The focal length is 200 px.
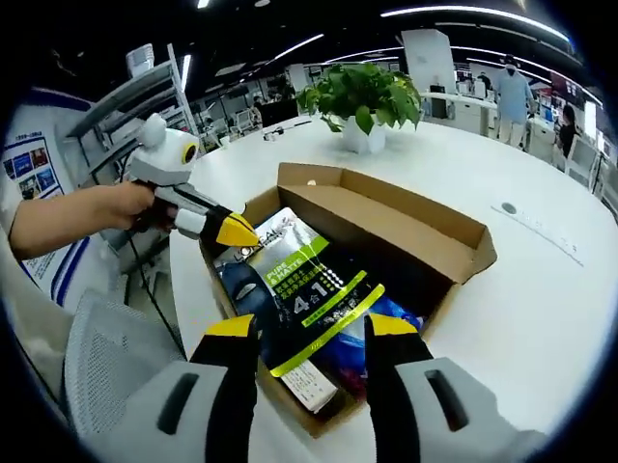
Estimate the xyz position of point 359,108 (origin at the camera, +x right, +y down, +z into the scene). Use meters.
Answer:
(0.120, -0.291, 0.426)

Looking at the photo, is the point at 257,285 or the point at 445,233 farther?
the point at 445,233

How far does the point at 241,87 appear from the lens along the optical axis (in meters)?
4.902

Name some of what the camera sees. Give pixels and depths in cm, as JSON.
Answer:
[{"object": "shoe box", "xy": [386, 241], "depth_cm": 18.2}]

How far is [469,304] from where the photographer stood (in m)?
0.180

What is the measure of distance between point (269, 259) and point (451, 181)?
1.408 ft

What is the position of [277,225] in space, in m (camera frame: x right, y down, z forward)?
(-0.039, -0.003, 0.239)

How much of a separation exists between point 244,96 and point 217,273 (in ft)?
21.722

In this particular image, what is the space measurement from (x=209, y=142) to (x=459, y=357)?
571.1 cm

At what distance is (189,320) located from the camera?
255 mm

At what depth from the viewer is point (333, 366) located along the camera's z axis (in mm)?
136

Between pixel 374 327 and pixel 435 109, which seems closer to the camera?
pixel 374 327

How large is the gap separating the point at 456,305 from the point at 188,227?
0.316 m

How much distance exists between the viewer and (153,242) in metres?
1.171

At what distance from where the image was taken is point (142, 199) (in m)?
0.167

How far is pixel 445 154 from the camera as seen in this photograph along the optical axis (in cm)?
49.3

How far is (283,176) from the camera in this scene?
0.330 meters

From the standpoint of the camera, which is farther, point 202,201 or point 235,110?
point 235,110
